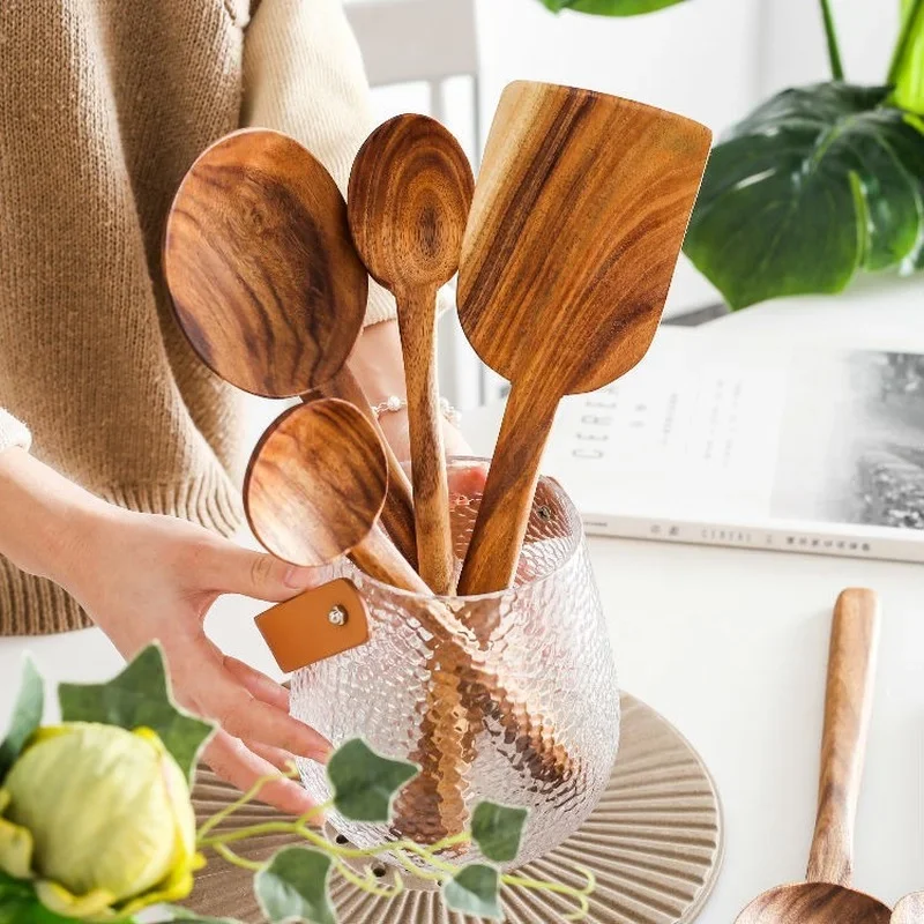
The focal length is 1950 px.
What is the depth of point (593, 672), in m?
0.841
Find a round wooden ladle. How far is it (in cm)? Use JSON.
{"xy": [416, 268], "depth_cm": 81.8}
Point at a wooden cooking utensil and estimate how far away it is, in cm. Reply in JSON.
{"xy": [566, 273], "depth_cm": 77.6}
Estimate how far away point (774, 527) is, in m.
1.197
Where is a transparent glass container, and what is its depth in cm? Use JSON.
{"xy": [478, 687], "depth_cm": 79.4}
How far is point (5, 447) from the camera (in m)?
1.015
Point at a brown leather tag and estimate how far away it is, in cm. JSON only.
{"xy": [315, 625], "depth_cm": 77.3}
